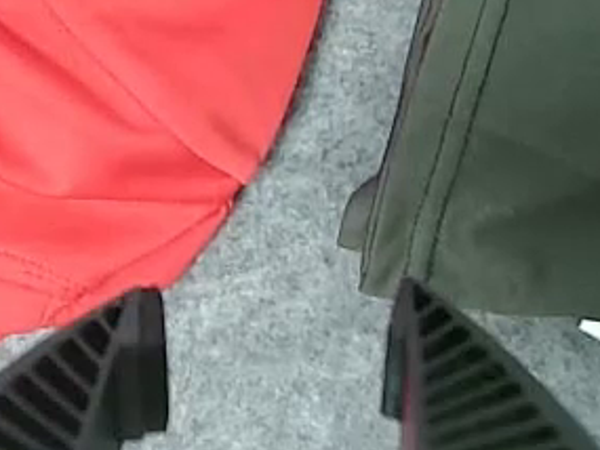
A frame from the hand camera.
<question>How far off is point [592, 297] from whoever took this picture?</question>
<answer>approx. 26.7 cm</answer>
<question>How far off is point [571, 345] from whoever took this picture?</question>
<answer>approx. 28.3 cm</answer>
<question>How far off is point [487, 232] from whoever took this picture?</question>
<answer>approx. 26.4 cm</answer>
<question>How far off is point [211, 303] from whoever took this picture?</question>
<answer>approx. 28.5 cm</answer>
